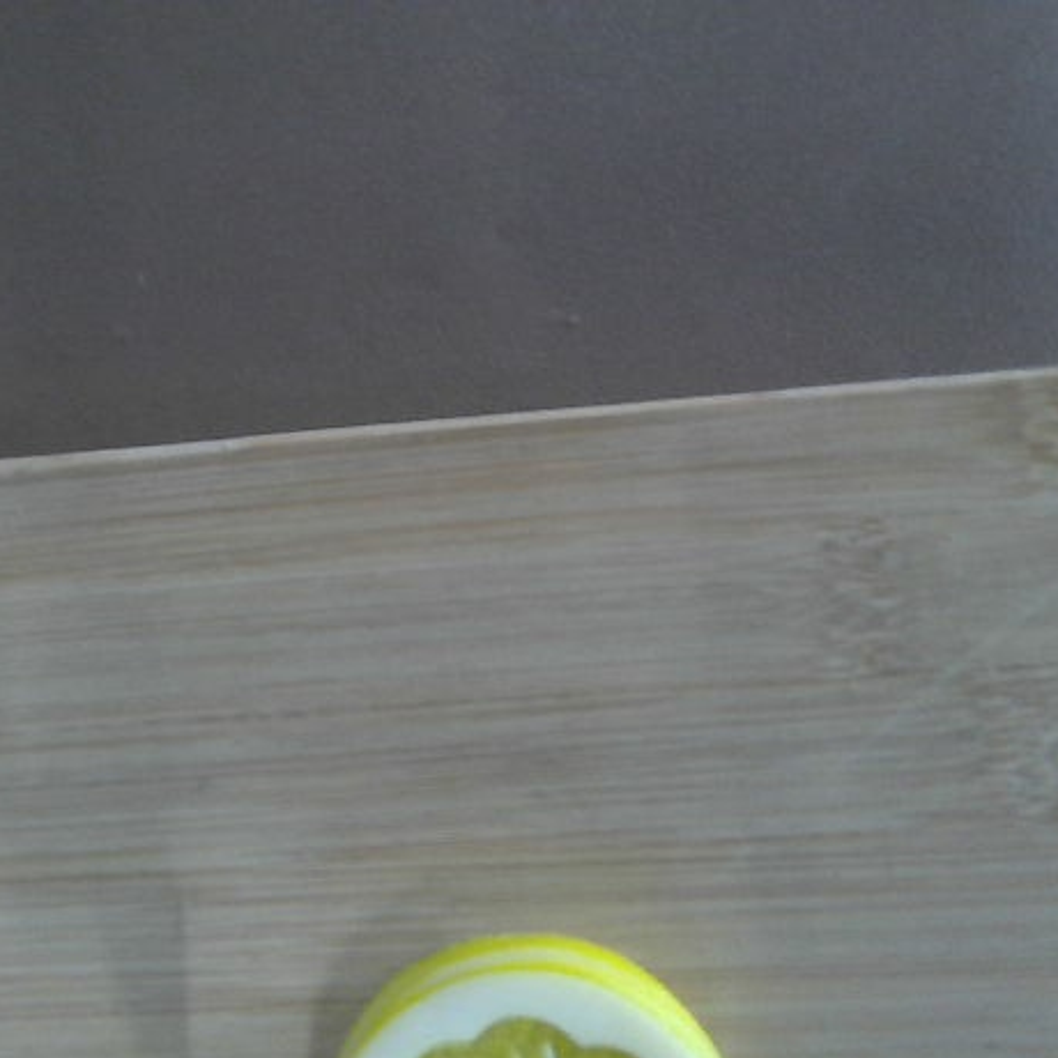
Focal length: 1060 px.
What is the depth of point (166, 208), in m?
0.181
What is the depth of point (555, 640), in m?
0.162
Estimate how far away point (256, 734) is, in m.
0.165
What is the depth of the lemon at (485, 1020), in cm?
15.6
